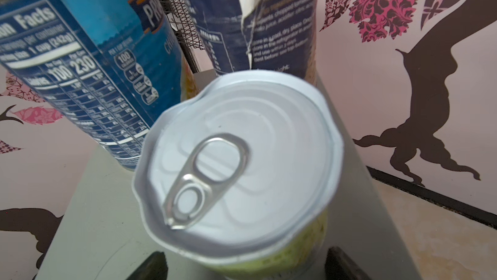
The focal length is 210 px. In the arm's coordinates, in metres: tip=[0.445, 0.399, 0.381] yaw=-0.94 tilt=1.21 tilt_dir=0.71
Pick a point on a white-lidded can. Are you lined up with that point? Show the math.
White-lidded can: pixel (238, 170)
Where the gripper would land, going straight down: (242, 259)
Gap right in the image ≈ 0.008 m
Gap up in the image ≈ 0.013 m
Image right, in the arm's axes = (cos(yaw), sin(yaw)) = (cos(-0.94), sin(-0.94)) = (0.590, -0.808)
Image up, in the arm's axes = (-sin(yaw), cos(yaw)) = (0.808, 0.590)
Move = gap right * image right + gap up * image up = 0.008 * (0.590, -0.808) + 0.013 * (0.808, 0.590) = (0.015, 0.001) m
New position = tip + move = (0.445, 0.399) + (0.015, 0.001) = (0.460, 0.400) m
Distance to move = sqrt(0.015^2 + 0.001^2) = 0.015 m
Lined up (within 0.02 m)? 0.015 < 0.02, so yes
